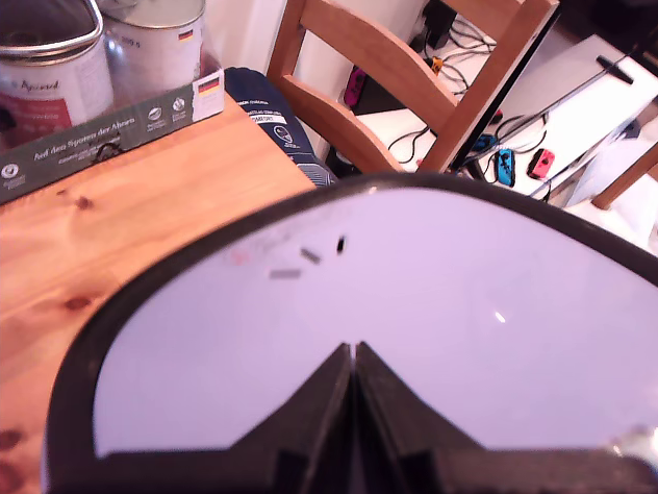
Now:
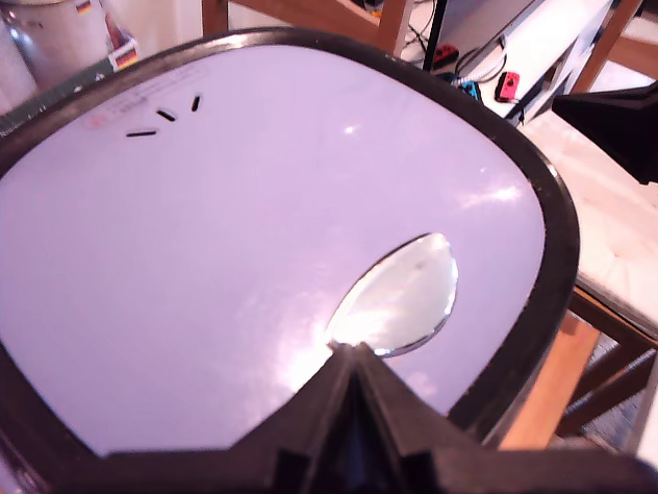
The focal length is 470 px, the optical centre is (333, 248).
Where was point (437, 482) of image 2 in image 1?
on the gripper
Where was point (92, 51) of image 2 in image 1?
[179, 76]
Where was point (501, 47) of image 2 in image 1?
[543, 121]
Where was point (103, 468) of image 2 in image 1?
on the gripper
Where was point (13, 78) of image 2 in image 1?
[96, 92]
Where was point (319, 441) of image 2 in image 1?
on the gripper
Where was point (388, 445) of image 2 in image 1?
on the gripper
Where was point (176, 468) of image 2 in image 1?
on the gripper
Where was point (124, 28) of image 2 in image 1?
[214, 57]
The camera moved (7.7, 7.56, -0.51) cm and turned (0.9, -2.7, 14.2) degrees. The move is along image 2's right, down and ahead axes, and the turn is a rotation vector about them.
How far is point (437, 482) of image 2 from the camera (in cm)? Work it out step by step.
In image 1: it moves with the camera, so can't triangulate
Depth ~ 5.3 cm
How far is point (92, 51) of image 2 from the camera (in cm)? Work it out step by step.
In image 1: (179, 76)
Lens distortion: small
Corrected for the turn = (179, 76) rotated by (-0.9, 2.7, -14.2) degrees = (168, 126)
Shift in x = 168 - 92 = 76 px
Pixels from centre = 168 - 333 = -165 px
Depth = (focal length * move right - pixels from centre * move ahead) / shift = (470 * 7.7 - (-165) * (-0.51)) / 76 = (3619 - 84.15) / 76 = 3534.85 / 76 = 46.5 cm
